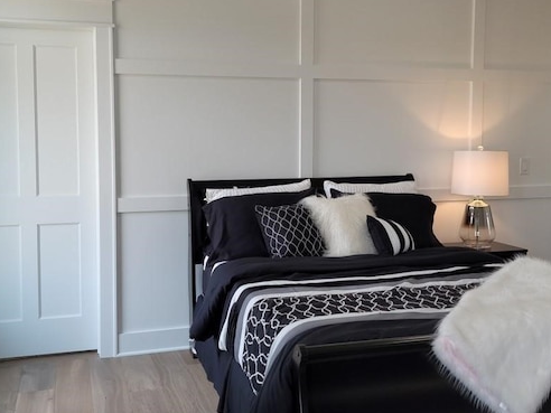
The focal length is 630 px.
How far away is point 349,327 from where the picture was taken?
2.05m

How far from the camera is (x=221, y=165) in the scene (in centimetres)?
381

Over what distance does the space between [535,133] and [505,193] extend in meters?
0.71

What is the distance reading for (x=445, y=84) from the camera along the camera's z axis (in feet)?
13.7

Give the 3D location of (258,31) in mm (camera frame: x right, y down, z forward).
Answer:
(-106, -1068, 3791)

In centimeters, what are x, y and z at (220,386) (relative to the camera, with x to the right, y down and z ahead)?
(-25, 82, 286)

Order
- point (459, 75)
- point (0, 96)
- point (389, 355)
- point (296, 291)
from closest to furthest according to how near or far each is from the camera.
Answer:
point (389, 355) → point (296, 291) → point (0, 96) → point (459, 75)

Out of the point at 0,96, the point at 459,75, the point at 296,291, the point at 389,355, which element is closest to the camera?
the point at 389,355

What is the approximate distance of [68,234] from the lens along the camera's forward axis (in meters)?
3.71

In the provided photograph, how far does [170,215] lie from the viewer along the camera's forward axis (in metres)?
3.78

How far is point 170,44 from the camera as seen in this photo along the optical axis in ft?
12.0

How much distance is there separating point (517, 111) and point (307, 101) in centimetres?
157

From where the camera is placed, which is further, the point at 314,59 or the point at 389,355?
the point at 314,59

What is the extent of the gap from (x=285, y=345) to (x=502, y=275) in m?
0.89

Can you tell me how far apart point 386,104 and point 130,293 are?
2.02 meters

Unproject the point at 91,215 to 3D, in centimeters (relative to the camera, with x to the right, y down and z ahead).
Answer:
(-109, 5, 373)

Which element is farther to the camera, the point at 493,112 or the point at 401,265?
the point at 493,112

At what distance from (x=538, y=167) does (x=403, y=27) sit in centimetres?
143

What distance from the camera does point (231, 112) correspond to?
3.80 meters

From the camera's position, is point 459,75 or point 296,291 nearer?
point 296,291

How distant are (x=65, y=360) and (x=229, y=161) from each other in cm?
151

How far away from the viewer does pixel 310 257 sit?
3.08m

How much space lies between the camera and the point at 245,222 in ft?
11.0
